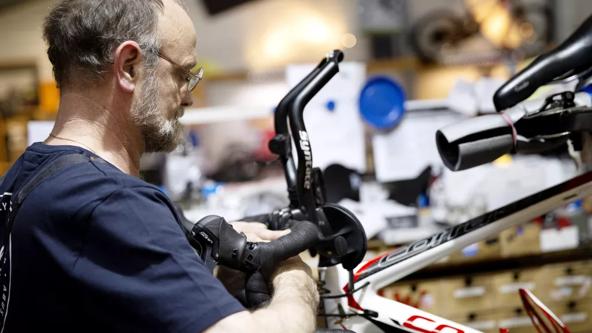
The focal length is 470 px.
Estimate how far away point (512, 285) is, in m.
1.888
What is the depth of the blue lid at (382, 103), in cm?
218.6
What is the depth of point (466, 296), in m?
1.858
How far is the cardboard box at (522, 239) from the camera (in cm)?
190.8
